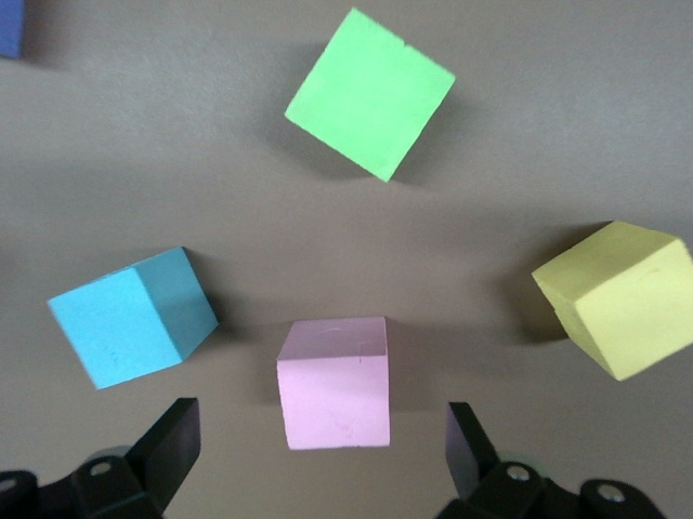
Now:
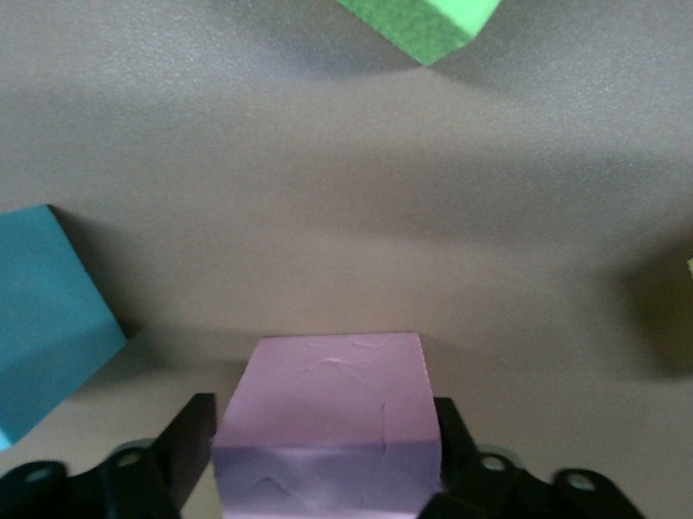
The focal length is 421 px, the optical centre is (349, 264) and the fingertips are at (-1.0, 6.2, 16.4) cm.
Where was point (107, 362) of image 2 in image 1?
[206, 337]
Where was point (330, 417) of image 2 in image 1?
[334, 349]
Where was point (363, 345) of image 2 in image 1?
[352, 322]
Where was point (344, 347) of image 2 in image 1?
[342, 323]
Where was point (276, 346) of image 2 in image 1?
[304, 323]
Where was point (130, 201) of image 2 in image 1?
[225, 244]
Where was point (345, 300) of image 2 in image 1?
[343, 298]
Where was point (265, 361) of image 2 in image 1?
[299, 330]
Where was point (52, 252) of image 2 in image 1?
[185, 271]
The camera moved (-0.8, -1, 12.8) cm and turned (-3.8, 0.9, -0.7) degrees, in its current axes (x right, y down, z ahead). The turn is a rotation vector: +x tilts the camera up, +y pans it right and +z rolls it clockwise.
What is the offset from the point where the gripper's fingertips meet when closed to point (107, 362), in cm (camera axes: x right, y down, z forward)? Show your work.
Match in image 1: (206, 337)
Lens distortion: small
With the camera's turn undone = (206, 337) rotated by (3.8, -0.9, 0.7) degrees = (199, 307)
Shift in x = 199 − 107 = 92 px
Pixels from centre = 199 − 349 = -150 px
Depth = (focal length × move right − pixels from centre × move ahead) ÷ shift = (421 × (-0.8) − (-150) × 12.8) ÷ 92 = (-336.8 − (-1920)) ÷ 92 = 1583.2 ÷ 92 = 17.2 cm
Right of the camera = (x − centre x) × depth ÷ focal length = (107 − 349) × 17.2 ÷ 421 = -9.9 cm
Down from the camera = (y − centre y) × depth ÷ focal length = (362 − 264) × 17.2 ÷ 421 = 4.0 cm
From the fingertips = (right, down, depth) − fingertips = (-9.9, 4.0, 17.2) − (-1.0, 6.2, 16.4) = (-8.9, -2.2, 0.8) cm
Between the fingers? no
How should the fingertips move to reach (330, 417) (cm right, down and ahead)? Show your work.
Match in image 1: (334, 349)
Lens distortion: small
With the camera's turn undone = (334, 349) rotated by (3.8, -0.9, 0.7) degrees = (327, 320)
Shift in y = 320 − 417 = -97 px
Pixels from centre = 320 − 264 = 56 px
Depth = (focal length × move down − pixels from centre × move ahead) ÷ shift = (421 × (-1) − 56 × 12.8) ÷ (-97) = (-421 − 716.8) ÷ (-97) = -1137.8 ÷ (-97) = 11.7 cm
Right of the camera = (x − centre x) × depth ÷ focal length = (330 − 349) × 11.7 ÷ 421 = -0.5 cm
Down from the camera = (y − centre y) × depth ÷ focal length = (417 − 264) × 11.7 ÷ 421 = 4.3 cm
From the fingertips = (right, down, depth) − fingertips = (-0.5, 4.3, 11.7) − (-1.0, 6.2, 16.4) = (0.5, -1.9, -4.7) cm
Between the fingers? no
